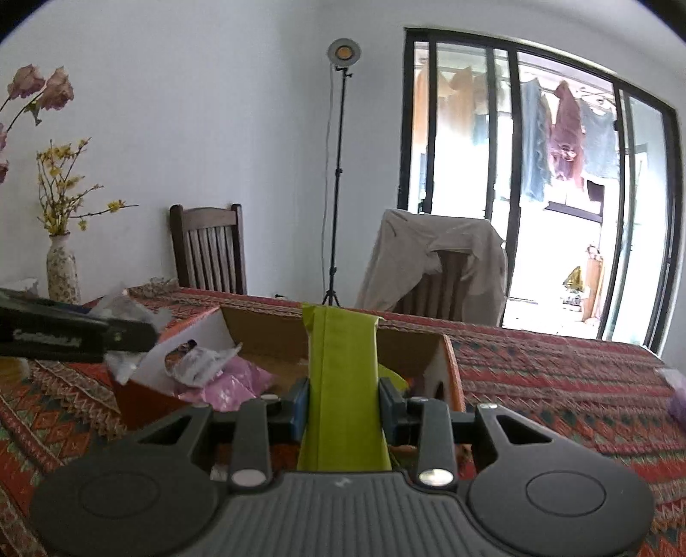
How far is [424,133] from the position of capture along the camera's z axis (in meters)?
1.755

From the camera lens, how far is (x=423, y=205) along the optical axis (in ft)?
6.108

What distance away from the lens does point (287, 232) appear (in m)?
1.753

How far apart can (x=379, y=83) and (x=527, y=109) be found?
3.998 ft

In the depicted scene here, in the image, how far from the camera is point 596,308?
2878 millimetres

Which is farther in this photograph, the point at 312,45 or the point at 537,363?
the point at 312,45

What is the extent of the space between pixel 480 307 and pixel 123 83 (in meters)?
1.347

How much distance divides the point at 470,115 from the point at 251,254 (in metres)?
1.730

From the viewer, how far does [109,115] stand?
0.523 meters

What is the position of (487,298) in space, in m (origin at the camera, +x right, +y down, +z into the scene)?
(0.515, -0.040, 1.065)

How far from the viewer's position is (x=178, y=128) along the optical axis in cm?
78.8

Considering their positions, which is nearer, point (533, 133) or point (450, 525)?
point (450, 525)

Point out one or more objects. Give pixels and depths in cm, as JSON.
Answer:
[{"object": "green snack packet", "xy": [343, 377], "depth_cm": 12.9}]

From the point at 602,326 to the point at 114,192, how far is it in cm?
278.9

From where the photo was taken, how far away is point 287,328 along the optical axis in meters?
0.433

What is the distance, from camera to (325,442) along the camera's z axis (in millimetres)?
108

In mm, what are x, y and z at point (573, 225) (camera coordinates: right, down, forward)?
(2632, -971, 2883)

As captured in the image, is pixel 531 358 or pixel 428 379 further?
pixel 531 358
